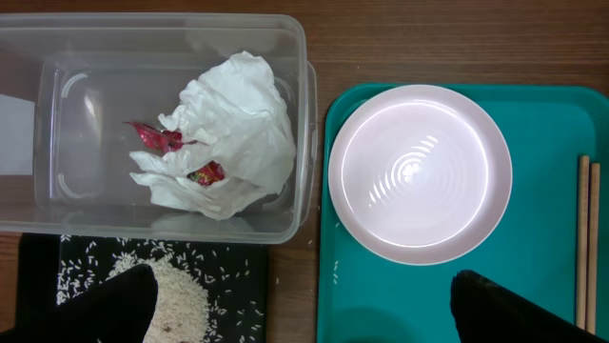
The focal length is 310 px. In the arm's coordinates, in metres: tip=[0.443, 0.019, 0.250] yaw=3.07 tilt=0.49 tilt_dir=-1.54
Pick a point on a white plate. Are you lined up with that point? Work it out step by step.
White plate: at (420, 171)
Where the gripper would land: (316, 210)
Offset right in the picture ~ 0.111 m
Offset up in the picture ~ 0.043 m
Picture right, in the arm's axes = (cos(yaw), sin(yaw)) = (cos(3.07), sin(3.07)) = (-0.997, 0.072)
Picture up, in the arm's axes = (-sin(yaw), cos(yaw)) = (-0.072, -0.997)
Move = offset right * picture right + offset up * picture up = 0.111 * (-0.997, 0.072) + 0.043 * (-0.072, -0.997) = (-0.114, -0.035) m
Target = tip + move = (0.443, 0.019) + (-0.114, -0.035) = (0.329, -0.016) m
Length of the move = sqrt((-0.114)**2 + (-0.035)**2) = 0.119 m
Lined up (within 0.02 m)? 0.119 >= 0.02, so no
